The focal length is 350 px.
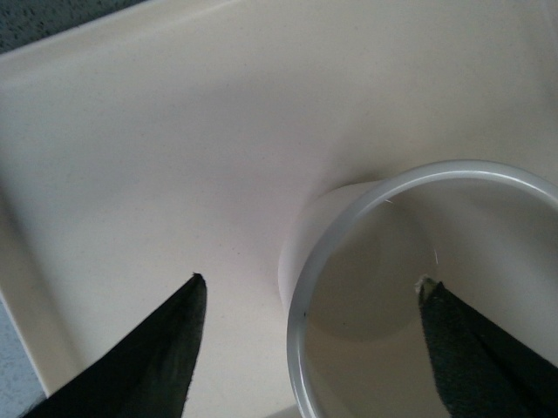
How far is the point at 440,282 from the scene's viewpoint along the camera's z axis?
0.095 meters

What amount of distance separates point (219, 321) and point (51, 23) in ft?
0.528

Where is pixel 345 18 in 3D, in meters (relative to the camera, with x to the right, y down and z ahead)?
(0.033, -0.096, 0.169)

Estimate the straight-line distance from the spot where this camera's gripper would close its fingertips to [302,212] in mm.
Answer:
70

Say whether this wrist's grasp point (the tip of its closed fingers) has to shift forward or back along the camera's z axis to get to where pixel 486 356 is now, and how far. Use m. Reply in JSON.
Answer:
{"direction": "back", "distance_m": 0.029}

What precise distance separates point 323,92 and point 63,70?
123 millimetres

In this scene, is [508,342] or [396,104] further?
[396,104]

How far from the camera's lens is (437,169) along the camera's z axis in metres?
0.085

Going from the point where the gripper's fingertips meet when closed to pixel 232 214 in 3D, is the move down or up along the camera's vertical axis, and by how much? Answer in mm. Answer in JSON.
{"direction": "up", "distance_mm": 21}

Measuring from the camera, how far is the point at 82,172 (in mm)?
162

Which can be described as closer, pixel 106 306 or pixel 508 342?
pixel 508 342

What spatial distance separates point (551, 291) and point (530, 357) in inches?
2.55

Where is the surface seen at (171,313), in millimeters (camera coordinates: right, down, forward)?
(-25, 23, 80)

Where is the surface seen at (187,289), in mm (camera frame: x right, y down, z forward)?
(-24, 20, 90)

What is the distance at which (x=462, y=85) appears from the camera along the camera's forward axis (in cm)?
17.3

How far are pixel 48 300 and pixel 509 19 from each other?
26.5cm

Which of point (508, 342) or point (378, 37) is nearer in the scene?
point (508, 342)

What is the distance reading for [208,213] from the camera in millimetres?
165

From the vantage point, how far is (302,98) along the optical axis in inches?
6.61

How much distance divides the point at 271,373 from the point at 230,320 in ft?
0.105

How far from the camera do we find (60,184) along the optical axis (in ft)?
0.529

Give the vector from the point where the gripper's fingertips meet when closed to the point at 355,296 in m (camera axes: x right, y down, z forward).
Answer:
(0.028, 0.018, 0.066)

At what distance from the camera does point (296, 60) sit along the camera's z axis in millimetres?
168

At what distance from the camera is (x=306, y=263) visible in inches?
3.22

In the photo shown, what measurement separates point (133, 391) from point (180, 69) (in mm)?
145
